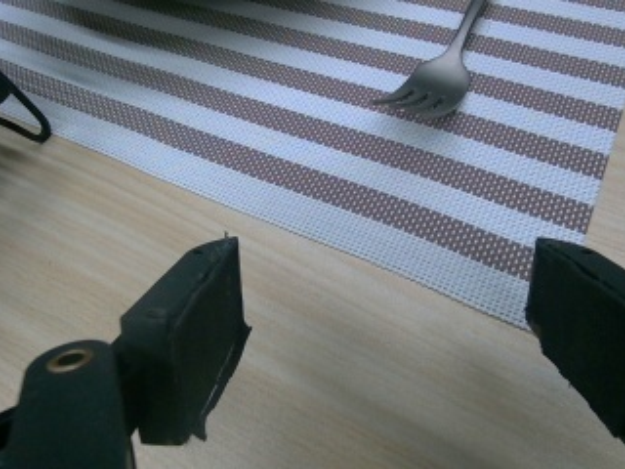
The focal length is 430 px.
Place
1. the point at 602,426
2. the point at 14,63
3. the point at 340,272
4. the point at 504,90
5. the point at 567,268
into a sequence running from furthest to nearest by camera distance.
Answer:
1. the point at 14,63
2. the point at 504,90
3. the point at 340,272
4. the point at 602,426
5. the point at 567,268

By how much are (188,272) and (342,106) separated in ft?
0.380

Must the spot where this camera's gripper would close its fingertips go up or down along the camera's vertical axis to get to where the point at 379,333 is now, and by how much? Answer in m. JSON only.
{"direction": "down", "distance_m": 0.023}

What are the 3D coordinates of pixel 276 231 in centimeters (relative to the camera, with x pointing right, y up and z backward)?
(-1.2, 0.1, -14.8)

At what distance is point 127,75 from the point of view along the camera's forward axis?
0.660ft

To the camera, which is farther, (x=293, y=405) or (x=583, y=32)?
(x=583, y=32)

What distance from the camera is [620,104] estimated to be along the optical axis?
5.82 inches

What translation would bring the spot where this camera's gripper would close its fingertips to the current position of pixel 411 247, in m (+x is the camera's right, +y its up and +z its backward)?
(0.014, 0.002, -0.024)

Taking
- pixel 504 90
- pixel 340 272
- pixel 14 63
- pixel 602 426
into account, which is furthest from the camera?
pixel 14 63

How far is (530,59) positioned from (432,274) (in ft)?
0.343

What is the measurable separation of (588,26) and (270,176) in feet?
0.485

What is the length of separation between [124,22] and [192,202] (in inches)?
4.93

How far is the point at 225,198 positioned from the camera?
6.22 inches

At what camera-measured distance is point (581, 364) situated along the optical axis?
7.4 centimetres

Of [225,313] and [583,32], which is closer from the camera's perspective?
[225,313]

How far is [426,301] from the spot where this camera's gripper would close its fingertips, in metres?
0.027

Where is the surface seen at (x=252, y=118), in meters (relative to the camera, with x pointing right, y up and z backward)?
(-0.024, 0.047, -0.175)

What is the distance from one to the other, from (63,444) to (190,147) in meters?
0.140

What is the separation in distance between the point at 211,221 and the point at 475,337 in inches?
3.78

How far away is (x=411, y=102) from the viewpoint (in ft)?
0.479

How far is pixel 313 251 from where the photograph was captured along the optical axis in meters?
0.142

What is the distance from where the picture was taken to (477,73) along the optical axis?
166 millimetres

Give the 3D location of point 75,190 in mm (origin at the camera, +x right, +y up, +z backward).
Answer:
(-92, 17, -173)

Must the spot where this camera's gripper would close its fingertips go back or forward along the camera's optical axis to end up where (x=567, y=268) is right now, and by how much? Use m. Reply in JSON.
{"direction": "back", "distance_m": 0.034}

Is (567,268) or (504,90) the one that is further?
(504,90)

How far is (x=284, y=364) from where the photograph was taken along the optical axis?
0.126m

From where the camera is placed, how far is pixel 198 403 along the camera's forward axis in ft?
0.230
